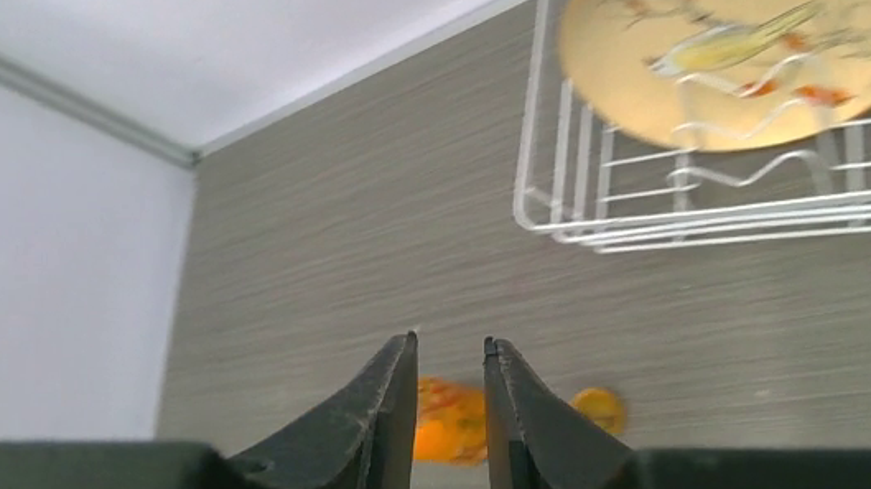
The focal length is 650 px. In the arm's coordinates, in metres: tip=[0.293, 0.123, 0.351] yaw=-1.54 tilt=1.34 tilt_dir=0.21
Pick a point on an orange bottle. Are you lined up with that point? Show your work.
Orange bottle: pixel (451, 425)
Where the gripper would land if lowered vertically: (785, 476)
Gap right in the image: about -0.202 m
Gap up in the image: about 0.041 m
Image right, in the arm's axes = (cos(yaw), sin(yaw)) = (cos(-1.54), sin(-1.54)) = (0.031, -1.000)
Image up, in the arm's axes = (-sin(yaw), cos(yaw)) = (1.000, 0.031)
Move = gap right * image right + gap up * image up = -0.202 * (0.031, -1.000) + 0.041 * (1.000, 0.031) = (0.035, 0.203) m
New position = tip + move = (0.293, 0.123) + (0.035, 0.203) = (0.328, 0.326) m
Distance to move = sqrt(0.035^2 + 0.203^2) = 0.206 m
Lined up (within 0.02 m)? 0.206 >= 0.02, so no
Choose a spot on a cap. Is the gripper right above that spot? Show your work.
Cap: pixel (600, 407)
Where the gripper would land if lowered vertically: (785, 476)
Gap right in the image: about -0.115 m
Gap up in the image: about 0.056 m
Image right, in the arm's axes = (cos(yaw), sin(yaw)) = (cos(-1.54), sin(-1.54)) = (0.031, -1.000)
Image up, in the arm's axes = (-sin(yaw), cos(yaw)) = (1.000, 0.031)
Move = gap right * image right + gap up * image up = -0.115 * (0.031, -1.000) + 0.056 * (1.000, 0.031) = (0.052, 0.117) m
New position = tip + move = (0.293, 0.123) + (0.052, 0.117) = (0.345, 0.240) m
Distance to move = sqrt(0.052^2 + 0.117^2) = 0.128 m
Lined up (within 0.02 m)? 0.128 >= 0.02, so no
